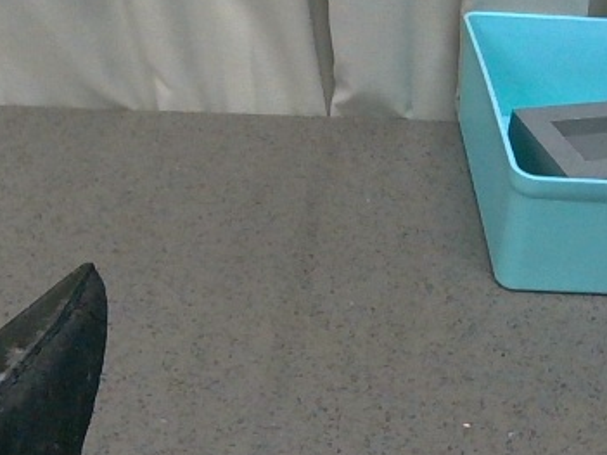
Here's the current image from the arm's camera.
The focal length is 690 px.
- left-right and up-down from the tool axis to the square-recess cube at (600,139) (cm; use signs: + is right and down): (19.1, 17.1)
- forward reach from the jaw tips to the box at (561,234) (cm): 26.8
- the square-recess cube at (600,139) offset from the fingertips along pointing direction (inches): 13.9
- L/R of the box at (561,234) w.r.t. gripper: right
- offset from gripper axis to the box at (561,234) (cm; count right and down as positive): (14.0, 19.1)
